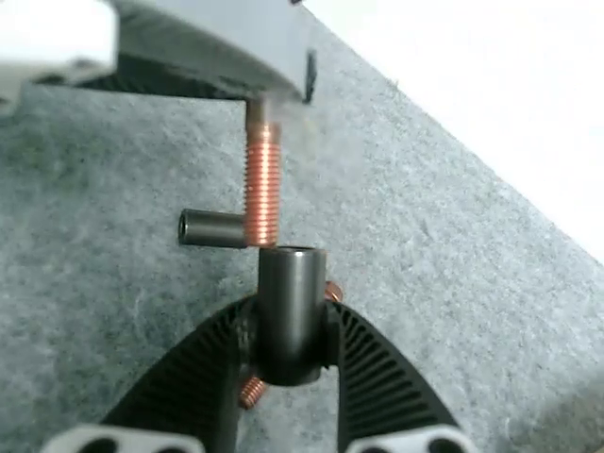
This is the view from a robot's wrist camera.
range to the spot at (447, 221): 31.9 cm.
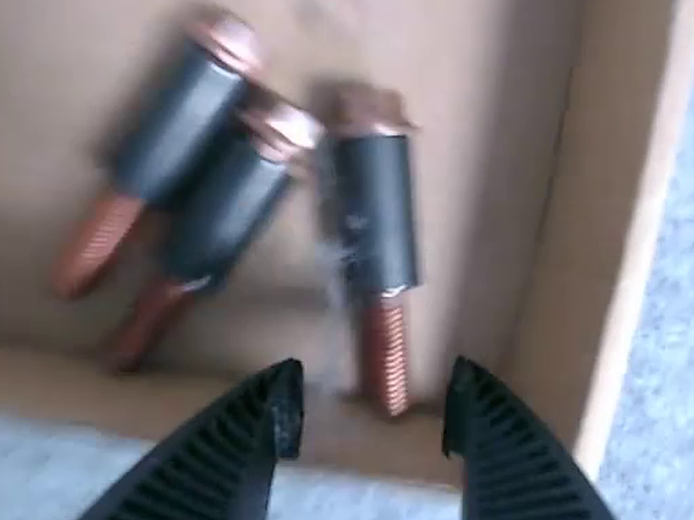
range to the cardboard box at (611, 210): 12.0 cm.
